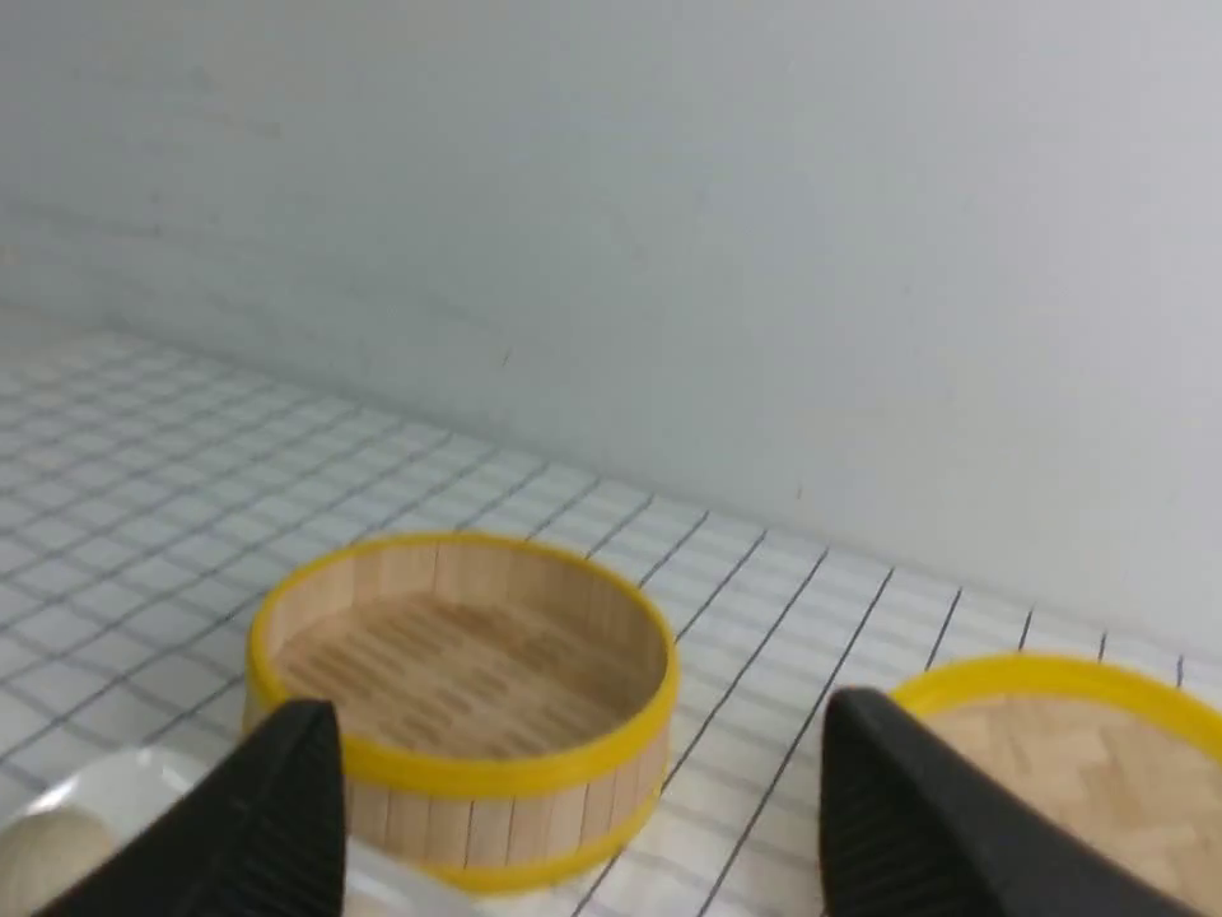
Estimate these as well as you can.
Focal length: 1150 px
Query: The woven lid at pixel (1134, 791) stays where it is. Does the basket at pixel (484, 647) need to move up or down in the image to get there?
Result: down
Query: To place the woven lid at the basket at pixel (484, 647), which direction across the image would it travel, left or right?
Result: left
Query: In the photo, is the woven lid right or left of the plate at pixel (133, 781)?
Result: right
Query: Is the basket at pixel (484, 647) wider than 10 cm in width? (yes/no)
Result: yes
